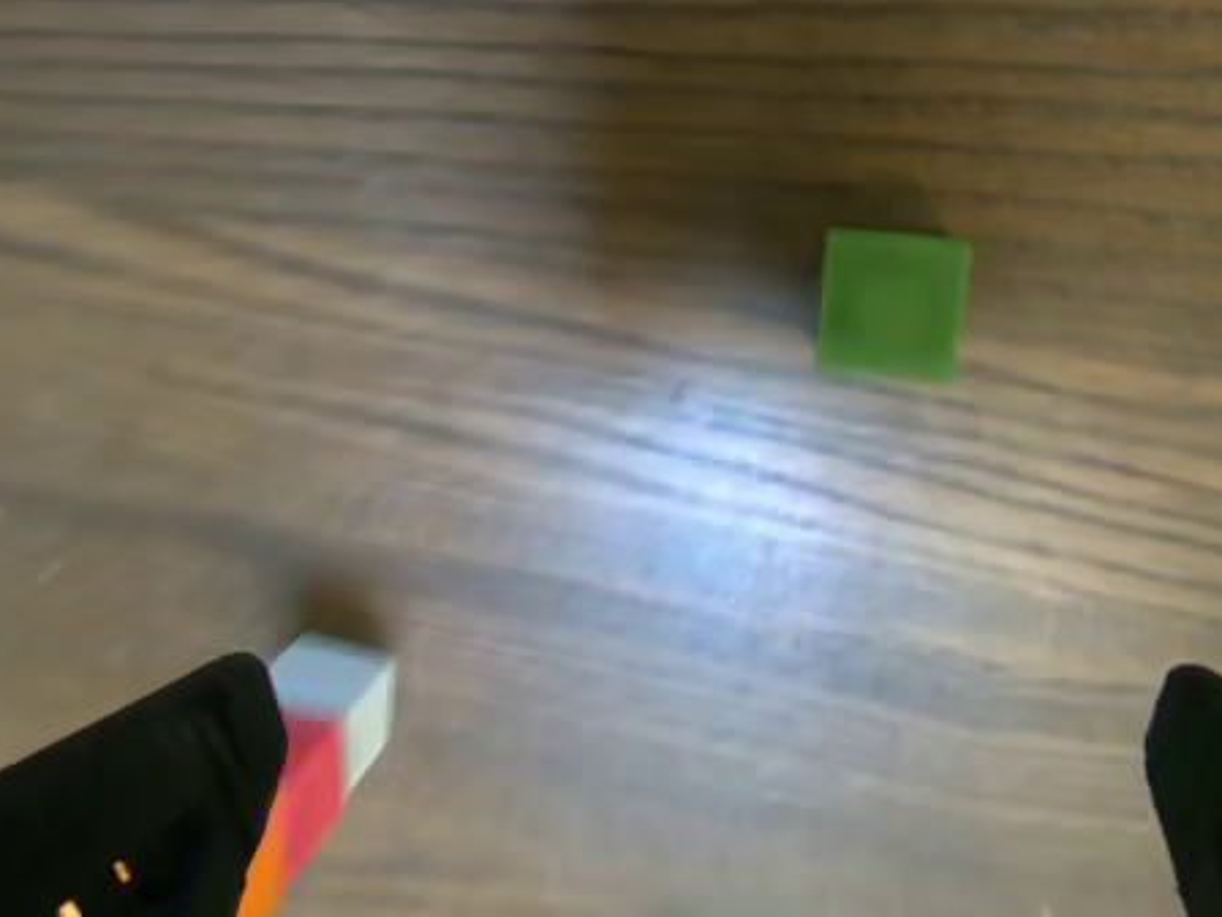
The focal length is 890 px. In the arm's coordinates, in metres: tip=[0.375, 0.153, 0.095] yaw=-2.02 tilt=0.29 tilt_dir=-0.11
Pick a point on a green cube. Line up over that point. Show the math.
Green cube: pixel (894, 303)
Spot straight below the gripper: (763, 470)
Offset right in the image: about 0.024 m
Offset up in the image: about 0.040 m
Image right, in the arm's axes = (cos(yaw), sin(yaw)) = (cos(-2.02), sin(-2.02)) = (-0.434, -0.901)
Image up, in the arm's axes = (-sin(yaw), cos(yaw)) = (0.901, -0.434)
Move = offset right * image right + offset up * image up = 0.024 * (-0.434, -0.901) + 0.040 * (0.901, -0.434) = (0.026, -0.039) m
Target = tip + move = (0.375, 0.153) + (0.026, -0.039) = (0.401, 0.114) m
Length of the move = sqrt(0.026^2 + (-0.039)^2) = 0.047 m
Lined up to begin with (within 0.02 m)? 0.047 >= 0.02, so no
